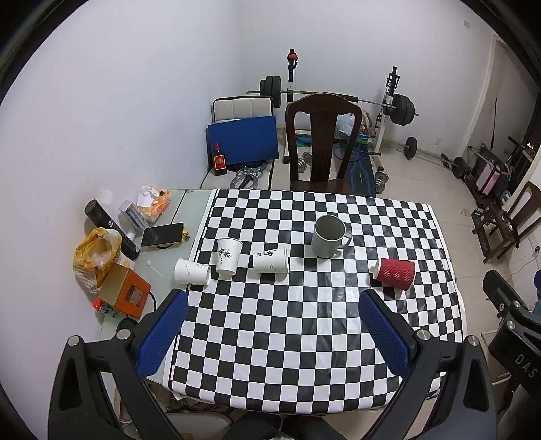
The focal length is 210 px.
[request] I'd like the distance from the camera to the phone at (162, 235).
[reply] 63.4 cm
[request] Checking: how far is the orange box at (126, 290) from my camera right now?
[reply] 43.6 cm
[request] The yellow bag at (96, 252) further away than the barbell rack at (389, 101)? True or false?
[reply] false
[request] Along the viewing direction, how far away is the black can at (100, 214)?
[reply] 43.0 cm
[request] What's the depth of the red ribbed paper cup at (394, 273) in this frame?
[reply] 48.0 cm
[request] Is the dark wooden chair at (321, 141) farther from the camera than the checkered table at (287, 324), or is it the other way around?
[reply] the dark wooden chair
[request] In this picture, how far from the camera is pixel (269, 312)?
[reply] 50.6 cm
